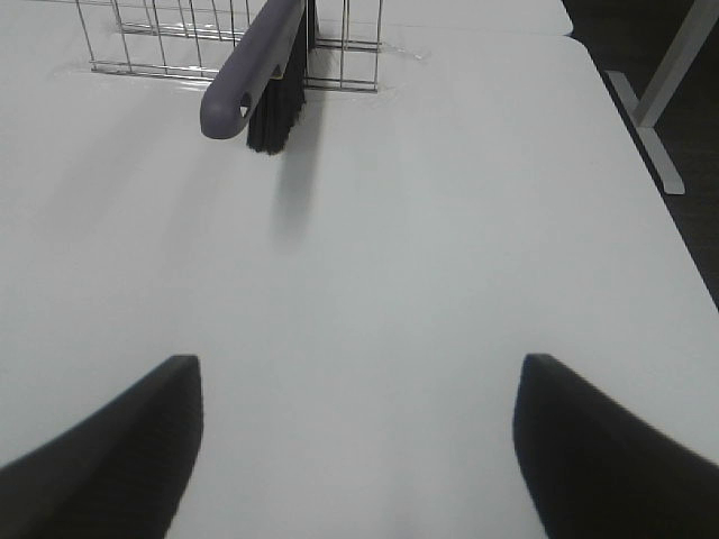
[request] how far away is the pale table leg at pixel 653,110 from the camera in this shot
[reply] 1720 millimeters.
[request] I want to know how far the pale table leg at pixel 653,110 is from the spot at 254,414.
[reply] 1745 millimeters.
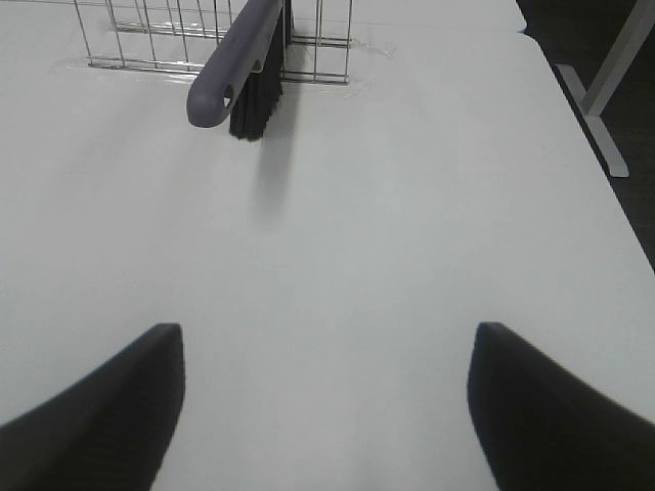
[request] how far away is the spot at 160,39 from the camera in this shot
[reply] 635 millimeters.
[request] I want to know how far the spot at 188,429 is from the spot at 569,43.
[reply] 2288 millimeters.
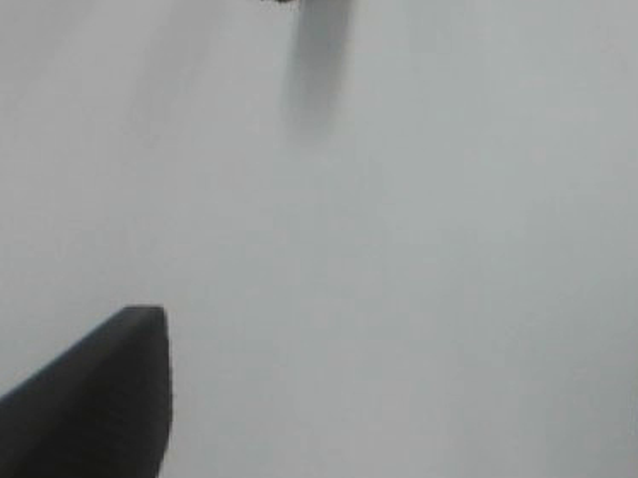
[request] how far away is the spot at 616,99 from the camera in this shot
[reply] 470 millimeters.
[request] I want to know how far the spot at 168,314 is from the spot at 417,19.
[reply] 237 millimeters.
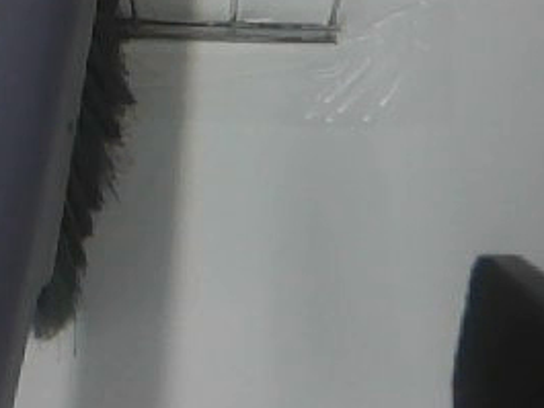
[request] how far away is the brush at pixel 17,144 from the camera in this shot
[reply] 247 millimeters.
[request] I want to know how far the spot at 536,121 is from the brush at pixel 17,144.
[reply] 209 millimeters.
